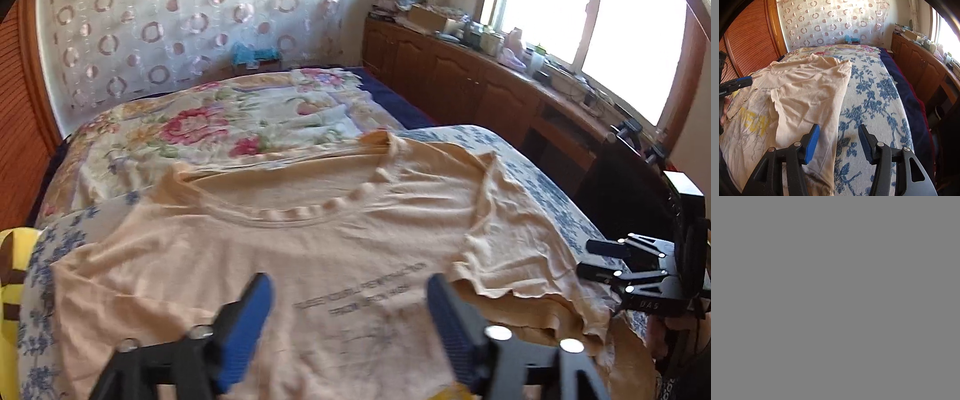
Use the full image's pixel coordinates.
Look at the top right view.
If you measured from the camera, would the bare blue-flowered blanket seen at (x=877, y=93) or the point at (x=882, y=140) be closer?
That's the point at (x=882, y=140).
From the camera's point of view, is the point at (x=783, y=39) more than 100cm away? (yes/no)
Yes.
